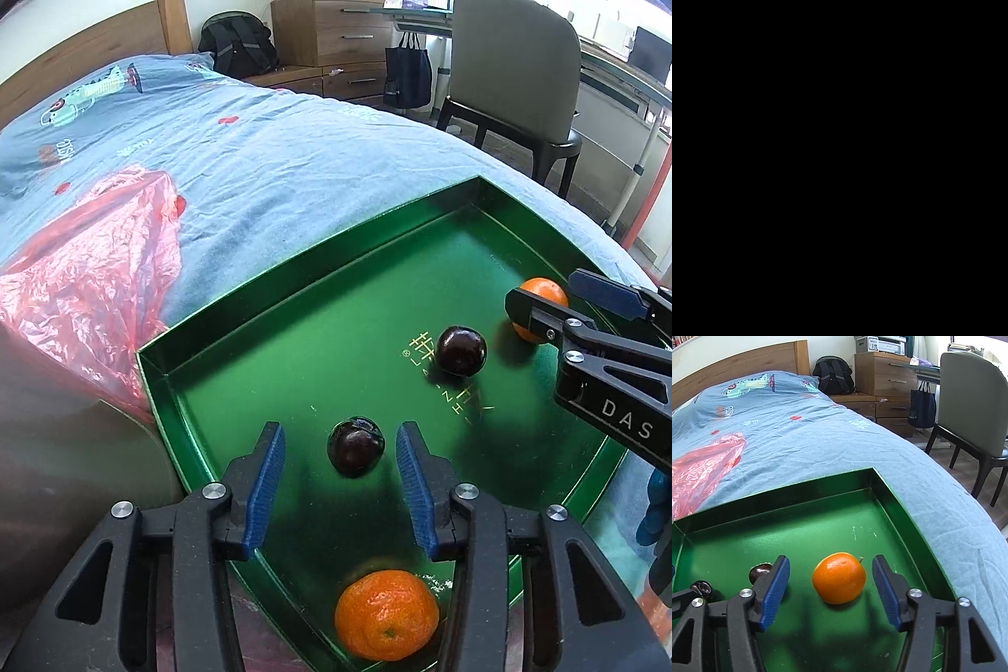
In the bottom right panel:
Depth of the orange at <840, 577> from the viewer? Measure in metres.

0.115m.

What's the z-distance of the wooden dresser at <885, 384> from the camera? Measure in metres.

1.214m.

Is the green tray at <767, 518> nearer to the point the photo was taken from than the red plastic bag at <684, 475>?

Yes.

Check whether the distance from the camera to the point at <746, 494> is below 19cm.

No.

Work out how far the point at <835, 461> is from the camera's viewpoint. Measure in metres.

0.289m.

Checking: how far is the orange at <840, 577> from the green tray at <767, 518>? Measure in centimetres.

12.9cm.

